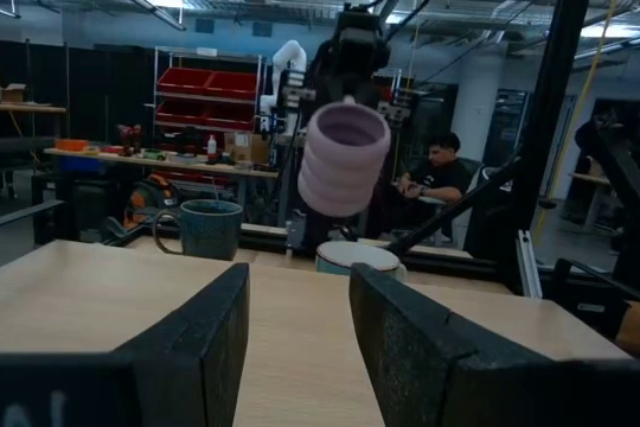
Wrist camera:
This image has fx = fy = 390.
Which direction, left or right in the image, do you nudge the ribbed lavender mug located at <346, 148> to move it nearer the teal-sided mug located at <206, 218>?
left
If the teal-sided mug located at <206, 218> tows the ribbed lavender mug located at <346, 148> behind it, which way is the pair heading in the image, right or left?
left
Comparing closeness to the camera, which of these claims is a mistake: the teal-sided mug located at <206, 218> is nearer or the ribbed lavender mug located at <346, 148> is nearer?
the teal-sided mug is nearer
